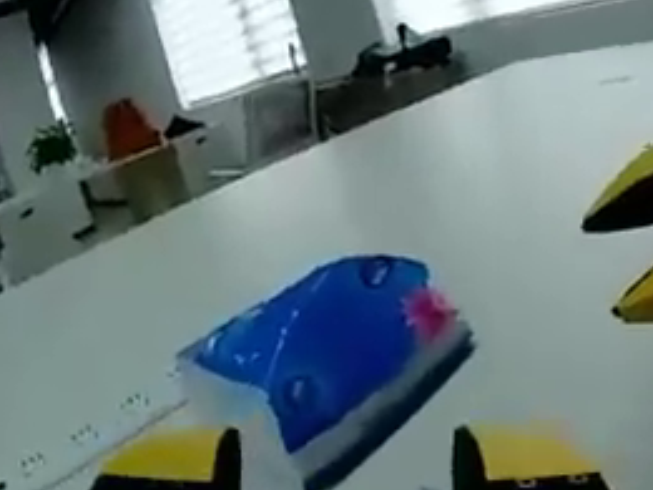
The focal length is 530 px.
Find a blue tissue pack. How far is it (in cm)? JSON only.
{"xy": [345, 350], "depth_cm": 24.8}
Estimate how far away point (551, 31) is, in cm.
218.8
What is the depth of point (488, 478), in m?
0.083
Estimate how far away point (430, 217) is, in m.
0.542
